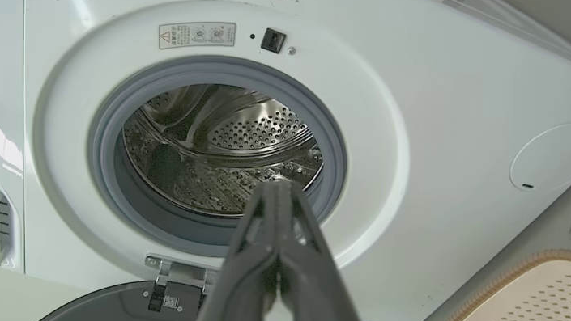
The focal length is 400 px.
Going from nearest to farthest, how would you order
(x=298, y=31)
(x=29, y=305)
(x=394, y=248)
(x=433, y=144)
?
(x=298, y=31) → (x=433, y=144) → (x=394, y=248) → (x=29, y=305)

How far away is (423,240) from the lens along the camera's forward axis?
60.7 cm

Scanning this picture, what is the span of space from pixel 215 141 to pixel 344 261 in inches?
17.58

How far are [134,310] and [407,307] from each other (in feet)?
1.53

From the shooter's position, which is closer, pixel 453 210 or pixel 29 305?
pixel 453 210

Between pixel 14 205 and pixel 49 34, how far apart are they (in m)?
0.28

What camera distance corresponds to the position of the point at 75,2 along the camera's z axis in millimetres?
382

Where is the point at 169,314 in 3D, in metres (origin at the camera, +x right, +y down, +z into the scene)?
(-0.177, 0.234, 0.598)

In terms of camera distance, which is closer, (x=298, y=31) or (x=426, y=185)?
(x=298, y=31)

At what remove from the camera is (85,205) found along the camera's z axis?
0.57 m

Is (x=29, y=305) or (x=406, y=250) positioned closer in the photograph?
(x=406, y=250)

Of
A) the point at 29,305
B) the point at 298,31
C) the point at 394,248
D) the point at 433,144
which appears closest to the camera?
the point at 298,31

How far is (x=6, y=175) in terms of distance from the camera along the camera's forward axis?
51.2 cm

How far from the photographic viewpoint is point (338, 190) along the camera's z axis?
56.0 centimetres

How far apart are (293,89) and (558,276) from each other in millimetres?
364

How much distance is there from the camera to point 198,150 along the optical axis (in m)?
0.94

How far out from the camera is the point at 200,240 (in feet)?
2.08

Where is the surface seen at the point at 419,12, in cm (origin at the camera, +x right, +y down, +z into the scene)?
(13.1, -14.5, 39.9)

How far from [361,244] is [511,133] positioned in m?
0.26

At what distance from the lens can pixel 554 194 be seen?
56.2cm

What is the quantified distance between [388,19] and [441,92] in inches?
4.29

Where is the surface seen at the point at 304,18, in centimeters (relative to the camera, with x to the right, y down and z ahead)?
(1.8, -14.1, 39.9)

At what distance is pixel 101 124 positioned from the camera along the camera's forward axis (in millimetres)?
479
